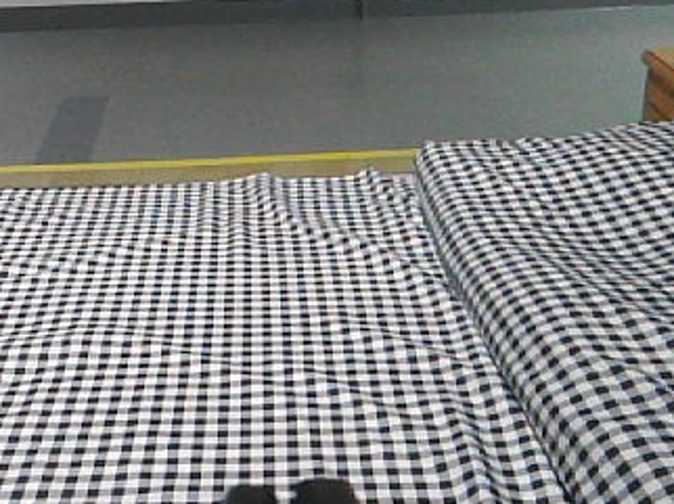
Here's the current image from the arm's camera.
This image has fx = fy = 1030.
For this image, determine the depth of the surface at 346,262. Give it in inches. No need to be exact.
Estimated at 48 inches.
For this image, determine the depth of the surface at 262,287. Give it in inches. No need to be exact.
Estimated at 46 inches.
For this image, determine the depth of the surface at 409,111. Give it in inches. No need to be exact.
Estimated at 133 inches.
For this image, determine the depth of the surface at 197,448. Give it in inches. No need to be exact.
Estimated at 35 inches.
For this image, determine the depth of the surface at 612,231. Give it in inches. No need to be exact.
Estimated at 45 inches.
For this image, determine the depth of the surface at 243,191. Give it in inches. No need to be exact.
Estimated at 57 inches.
